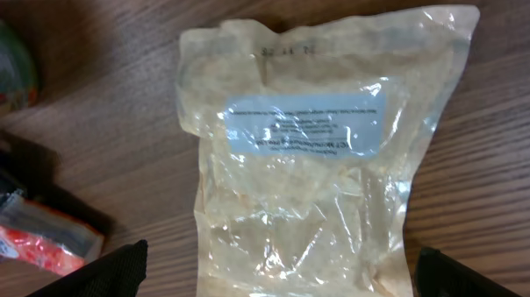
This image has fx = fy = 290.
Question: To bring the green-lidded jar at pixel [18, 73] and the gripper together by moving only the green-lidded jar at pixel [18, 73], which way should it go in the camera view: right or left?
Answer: Right.

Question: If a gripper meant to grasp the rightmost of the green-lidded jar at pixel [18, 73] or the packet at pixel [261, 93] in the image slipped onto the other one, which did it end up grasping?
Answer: The green-lidded jar.

